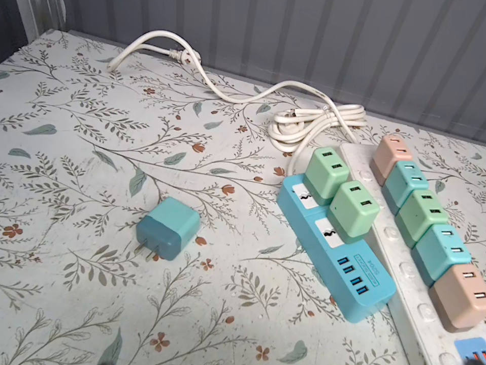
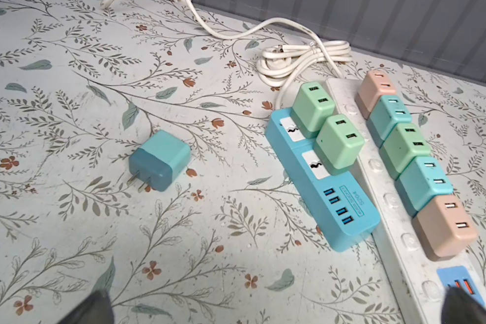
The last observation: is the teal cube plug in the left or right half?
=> left
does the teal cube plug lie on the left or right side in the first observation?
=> left
